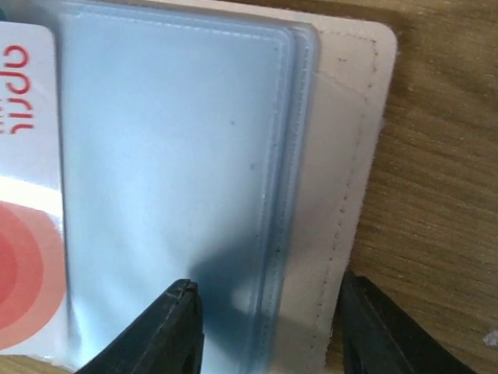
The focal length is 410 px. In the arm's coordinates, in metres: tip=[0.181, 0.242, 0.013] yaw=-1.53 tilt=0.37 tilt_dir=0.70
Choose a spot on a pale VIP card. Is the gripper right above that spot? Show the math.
Pale VIP card: pixel (0, 275)
Where the gripper would land: (272, 300)
Error right in the image ≈ -0.068 m
Error up in the image ≈ 0.005 m
Image right, in the arm's axes = (cos(yaw), sin(yaw)) = (cos(-1.53), sin(-1.53)) = (0.041, -0.999)
Image up, in the arm's axes = (-sin(yaw), cos(yaw)) = (0.999, 0.041)
Move = error right * image right + error up * image up = -0.068 * (0.041, -0.999) + 0.005 * (0.999, 0.041) = (0.002, 0.068) m
Goal = tip + move = (0.181, 0.242) + (0.002, 0.068) = (0.183, 0.310) m
Length of the move = sqrt(0.002^2 + 0.068^2) = 0.068 m
Lined up (within 0.02 m)? 0.068 >= 0.02, so no
